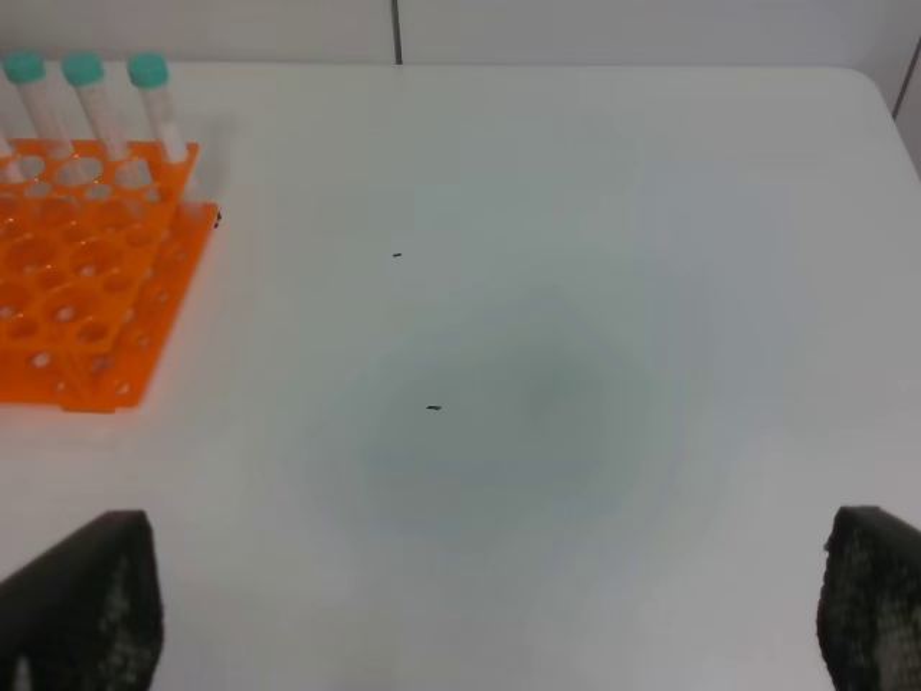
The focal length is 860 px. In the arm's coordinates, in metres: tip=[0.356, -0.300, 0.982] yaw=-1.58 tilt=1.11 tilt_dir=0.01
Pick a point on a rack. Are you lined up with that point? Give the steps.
Rack: at (87, 287)
Going straight down, the gripper lands: below the picture
Error right in the picture ≈ -0.205 m
Error up in the picture ≈ 0.272 m
Picture right, in the arm's axes = (cos(yaw), sin(yaw)) = (cos(-1.58), sin(-1.58)) = (-0.009, -1.000)
Picture up, in the arm's axes = (-sin(yaw), cos(yaw)) = (1.000, -0.009)
Move = error right · picture right + error up · picture up = -0.205 · (-0.009, -1.000) + 0.272 · (1.000, -0.009) = (0.274, 0.203) m
Goal = tip + move = (0.356, -0.300) + (0.274, 0.203) = (0.630, -0.097) m
Distance to move = √(0.274² + 0.203²) = 0.341 m
Lined up (within 0.02 m)? 0.341 ≥ 0.02, so no
